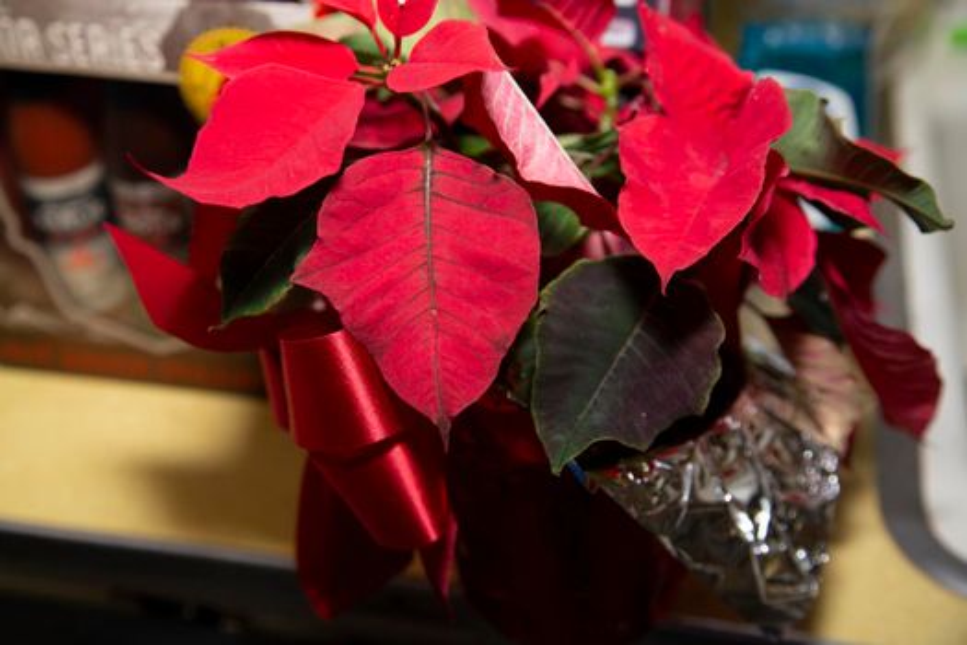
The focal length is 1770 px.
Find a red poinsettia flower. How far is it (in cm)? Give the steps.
Position in the image: (693, 146)
Opposite edges: (667, 282), (708, 43)
Size in pixels = sqrt((708 - 667)^2 + (282 - 43)^2) = 242 px
Physical size ≈ 9.4 cm
Depth = focal length * physical size / size in pixels = 1770 * 9.4 / 242 = 68.8 cm
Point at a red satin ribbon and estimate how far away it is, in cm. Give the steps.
Position in the image: (321, 419)
Opposite edges: (122, 231), (442, 596)
Size in pixels = sqrt((442 - 122)^2 + (596 - 231)^2) = 485 px
Physical size ≈ 21.0 cm
Depth = focal length * physical size / size in pixels = 1770 * 21.0 / 485 = 76.6 cm
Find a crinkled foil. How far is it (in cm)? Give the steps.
Position in the image: (743, 500)
Opposite edges: (754, 367), (765, 625)
Size in pixels = sqrt((765 - 754)^2 + (625 - 367)^2) = 258 px
Physical size ≈ 11.3 cm
Depth = focal length * physical size / size in pixels = 1770 * 11.3 / 258 = 77.5 cm
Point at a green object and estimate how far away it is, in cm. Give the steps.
Position in the image: (619, 356)
Opposite edges: (542, 441), (686, 282)
Size in pixels = sqrt((686 - 542)^2 + (441 - 282)^2) = 215 px
Physical size ≈ 8.4 cm
Depth = focal length * physical size / size in pixels = 1770 * 8.4 / 215 = 69.2 cm
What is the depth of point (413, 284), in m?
0.66
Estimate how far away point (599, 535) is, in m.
0.81
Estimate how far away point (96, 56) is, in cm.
91.6
